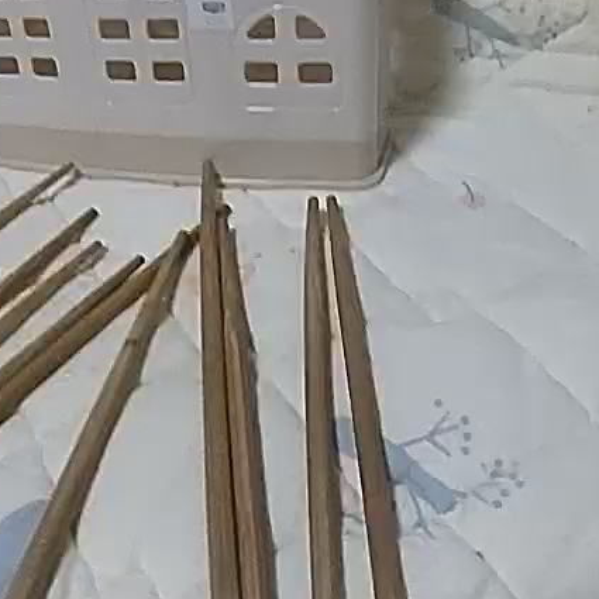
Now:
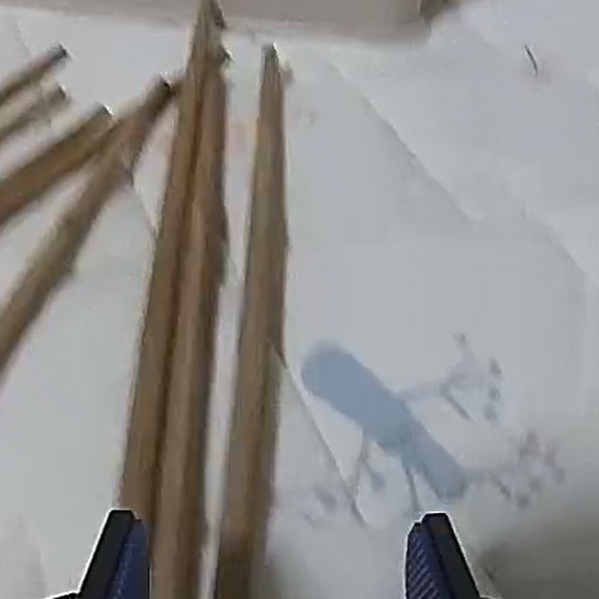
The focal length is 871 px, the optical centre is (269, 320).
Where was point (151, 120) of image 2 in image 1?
[181, 263]
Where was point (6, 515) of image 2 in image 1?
[123, 554]
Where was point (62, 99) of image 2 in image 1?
[100, 249]
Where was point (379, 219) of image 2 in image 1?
[367, 324]
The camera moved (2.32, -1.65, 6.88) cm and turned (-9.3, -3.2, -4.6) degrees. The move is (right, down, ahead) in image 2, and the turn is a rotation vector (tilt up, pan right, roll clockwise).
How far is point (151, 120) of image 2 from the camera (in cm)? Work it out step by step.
Same point in image 1: (181, 263)
Lens distortion: small
Corrected for the turn = (181, 263) rotated by (9.3, 3.2, 4.6) degrees = (239, 114)
Shift in x = 239 − 151 = 88 px
Pixels from centre = 239 − 269 = -30 px
Depth = (focal length × move right − pixels from centre × move ahead) ÷ shift = (871 × 2.32 − (-30) × 6.88) ÷ 88 = (2020.72 − (-206.4)) ÷ 88 = 2227.12 ÷ 88 = 25.3 cm
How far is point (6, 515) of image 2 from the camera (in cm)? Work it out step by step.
Same point in image 1: (123, 554)
Lens distortion: too large to triangulate
Depth ≈ 16.7 cm
